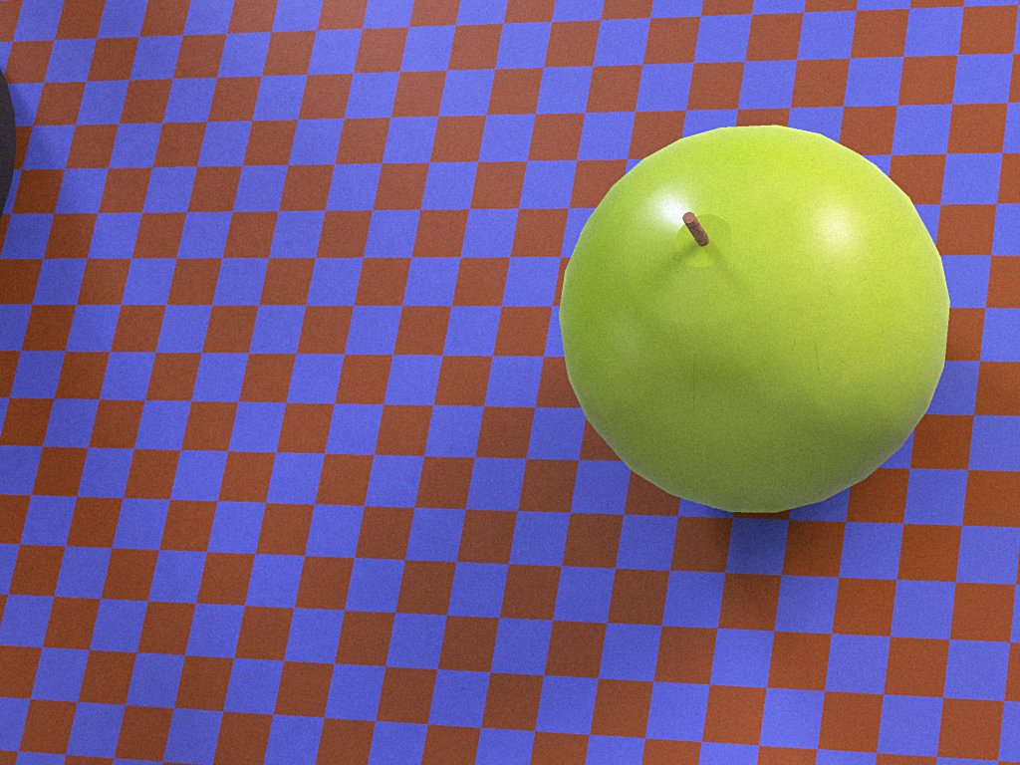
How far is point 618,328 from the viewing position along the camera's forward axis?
0.563 m

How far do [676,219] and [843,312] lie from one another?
3.8 centimetres

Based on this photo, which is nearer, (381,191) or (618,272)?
(618,272)

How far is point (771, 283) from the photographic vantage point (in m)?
0.551

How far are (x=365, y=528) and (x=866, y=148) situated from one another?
14.2cm

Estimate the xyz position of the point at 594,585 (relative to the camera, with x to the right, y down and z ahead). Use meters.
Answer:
(0.018, 0.044, 0.618)

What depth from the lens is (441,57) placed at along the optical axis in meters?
0.689

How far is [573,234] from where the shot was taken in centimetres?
65.6

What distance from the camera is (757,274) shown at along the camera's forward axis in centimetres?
55.2

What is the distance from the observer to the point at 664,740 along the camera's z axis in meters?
0.598

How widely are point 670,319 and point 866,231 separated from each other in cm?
4.2

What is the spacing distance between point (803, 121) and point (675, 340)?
0.364 feet

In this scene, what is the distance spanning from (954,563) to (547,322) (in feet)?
0.374

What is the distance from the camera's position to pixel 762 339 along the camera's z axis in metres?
0.550

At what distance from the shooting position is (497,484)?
0.637 metres

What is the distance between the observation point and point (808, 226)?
1.821 feet

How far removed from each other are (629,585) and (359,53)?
0.163m

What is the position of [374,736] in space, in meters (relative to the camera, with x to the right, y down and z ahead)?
(-0.030, 0.078, 0.622)

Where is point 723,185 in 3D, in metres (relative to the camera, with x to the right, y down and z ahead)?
(0.042, -0.039, 0.562)

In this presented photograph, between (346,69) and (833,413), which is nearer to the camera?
(833,413)

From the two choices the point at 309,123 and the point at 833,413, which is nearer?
the point at 833,413
